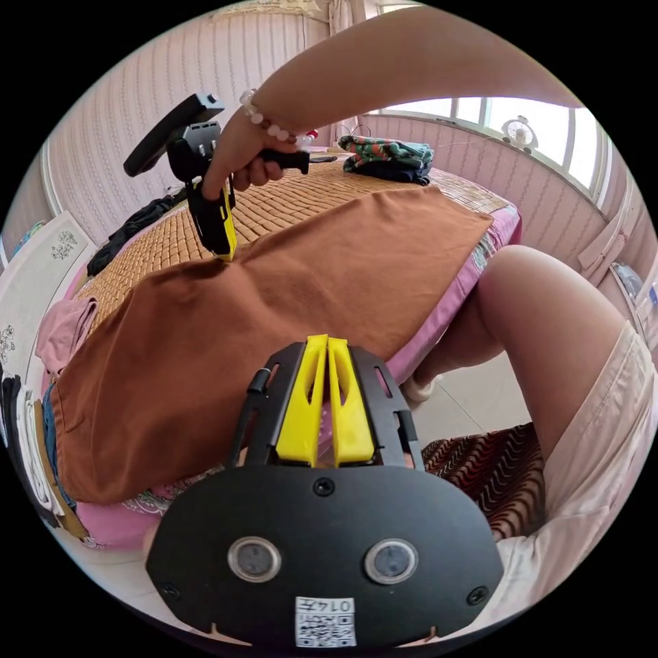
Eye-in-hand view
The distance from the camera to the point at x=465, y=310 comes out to 34 cm.
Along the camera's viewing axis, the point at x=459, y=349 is 39 cm out.
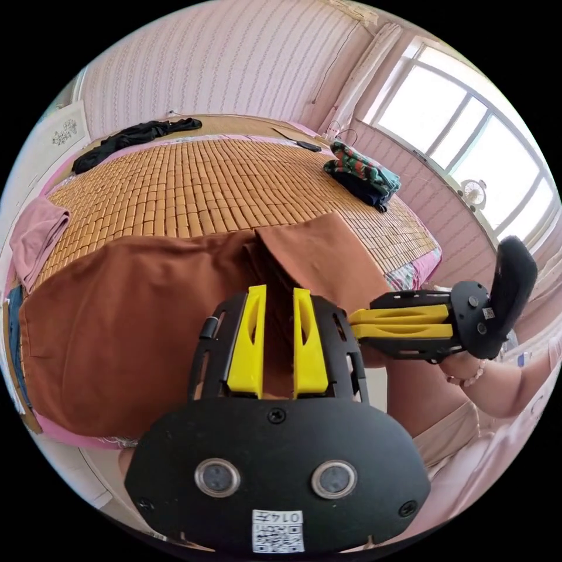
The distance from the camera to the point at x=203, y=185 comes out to 37 cm.
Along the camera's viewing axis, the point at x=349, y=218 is 49 cm out.
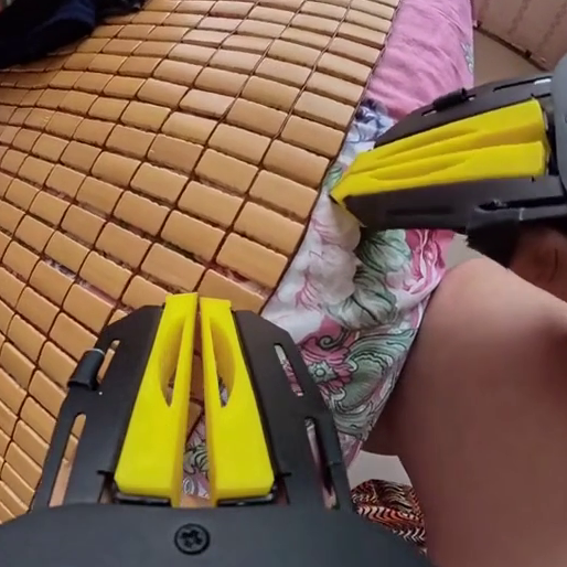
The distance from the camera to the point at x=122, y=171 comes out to 21 cm.
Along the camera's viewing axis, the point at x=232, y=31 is 23 cm out.
